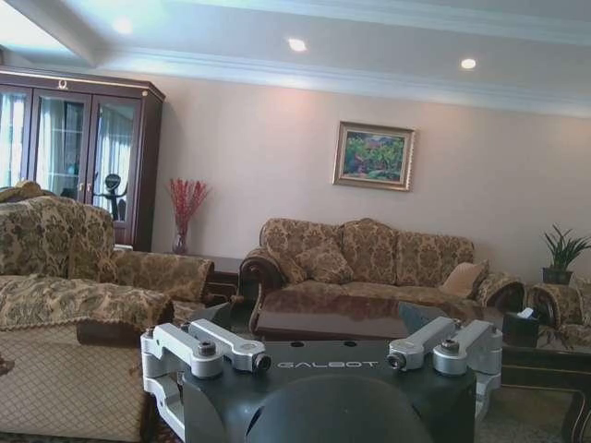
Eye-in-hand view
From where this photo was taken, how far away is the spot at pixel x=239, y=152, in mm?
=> 3600 mm
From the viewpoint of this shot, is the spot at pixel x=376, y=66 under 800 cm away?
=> yes
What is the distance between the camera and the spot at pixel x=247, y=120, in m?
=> 3.59 m
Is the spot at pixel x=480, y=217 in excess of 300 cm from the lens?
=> yes
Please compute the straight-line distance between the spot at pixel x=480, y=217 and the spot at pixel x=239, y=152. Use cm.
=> 253 cm
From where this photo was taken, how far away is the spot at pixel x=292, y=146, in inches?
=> 142 in
